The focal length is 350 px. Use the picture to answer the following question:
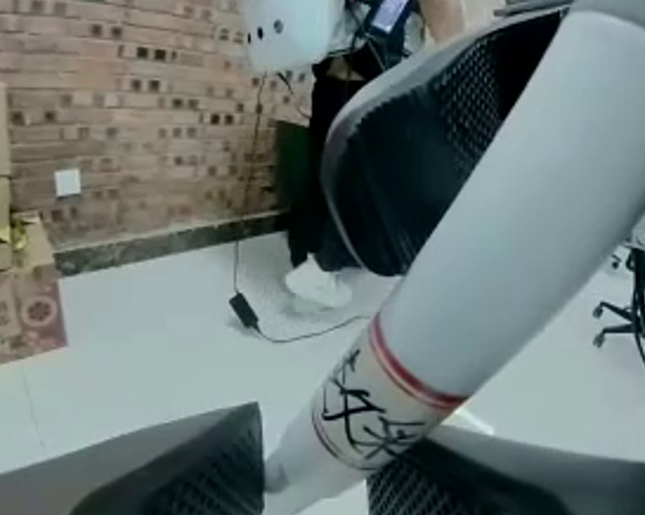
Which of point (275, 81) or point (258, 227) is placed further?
point (258, 227)

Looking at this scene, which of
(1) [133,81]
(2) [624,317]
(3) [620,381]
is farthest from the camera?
(2) [624,317]

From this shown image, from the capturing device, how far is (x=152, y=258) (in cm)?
148.3

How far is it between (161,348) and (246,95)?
1.113 meters

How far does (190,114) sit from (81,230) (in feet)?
2.072

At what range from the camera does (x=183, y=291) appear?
133.7 cm

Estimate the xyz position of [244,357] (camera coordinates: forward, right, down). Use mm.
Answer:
(1110, -246, 323)

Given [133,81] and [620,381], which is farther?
[620,381]

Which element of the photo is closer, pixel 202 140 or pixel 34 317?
pixel 34 317

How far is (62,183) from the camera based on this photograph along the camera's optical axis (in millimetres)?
1071

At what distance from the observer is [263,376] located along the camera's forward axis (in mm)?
1056

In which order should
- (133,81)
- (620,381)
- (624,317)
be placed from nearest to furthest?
(133,81), (620,381), (624,317)

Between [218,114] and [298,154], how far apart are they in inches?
15.45

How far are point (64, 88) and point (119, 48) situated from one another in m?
0.234

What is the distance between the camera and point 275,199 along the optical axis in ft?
6.261

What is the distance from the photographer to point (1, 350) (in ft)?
2.571

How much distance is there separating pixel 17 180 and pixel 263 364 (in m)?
1.029

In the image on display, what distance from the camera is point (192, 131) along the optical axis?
1.365 meters

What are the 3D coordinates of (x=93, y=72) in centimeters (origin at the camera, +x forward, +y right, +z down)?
(97.5, -77.6, -61.5)

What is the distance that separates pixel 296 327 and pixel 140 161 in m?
0.877

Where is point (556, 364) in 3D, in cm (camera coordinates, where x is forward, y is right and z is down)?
(134.7, 98.6, 47.1)

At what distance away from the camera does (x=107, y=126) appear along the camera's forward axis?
3.620ft

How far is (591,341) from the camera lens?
1552mm
